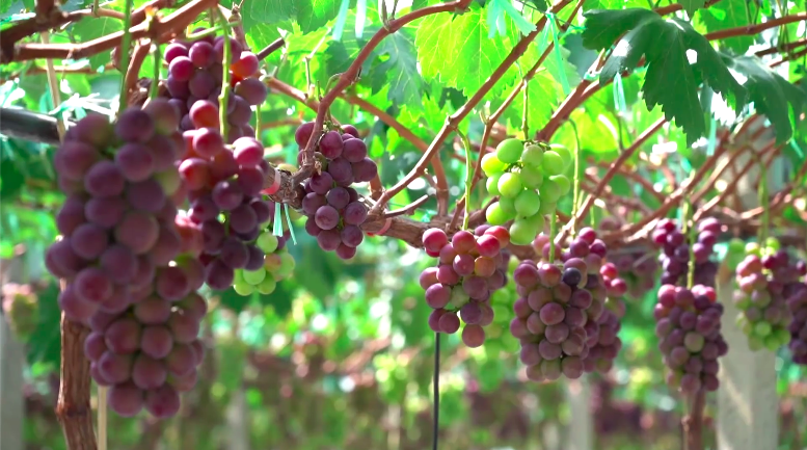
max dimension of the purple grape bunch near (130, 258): 19.4 centimeters
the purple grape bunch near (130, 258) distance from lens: 81.4 centimeters
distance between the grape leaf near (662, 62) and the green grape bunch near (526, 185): 18.7 centimeters
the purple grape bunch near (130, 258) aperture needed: 9.7 centimeters
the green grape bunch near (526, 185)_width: 7.7 centimeters
